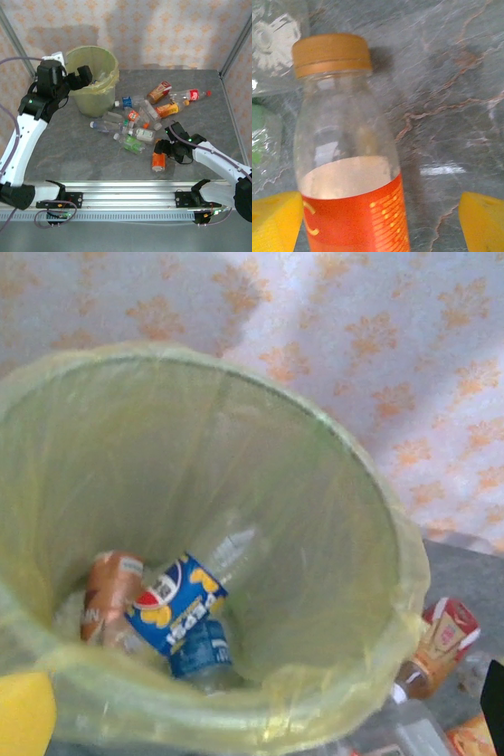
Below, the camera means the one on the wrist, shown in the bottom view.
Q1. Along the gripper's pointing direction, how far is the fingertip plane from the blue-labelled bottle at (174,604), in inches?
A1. 9.1 inches.

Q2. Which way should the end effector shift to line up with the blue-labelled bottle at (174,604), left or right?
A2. Left.

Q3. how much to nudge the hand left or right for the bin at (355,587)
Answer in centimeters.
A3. 6.3 centimeters to the right.

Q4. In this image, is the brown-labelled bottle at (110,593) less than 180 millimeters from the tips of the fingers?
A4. No.

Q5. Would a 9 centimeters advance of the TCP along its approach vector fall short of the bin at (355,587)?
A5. Yes.

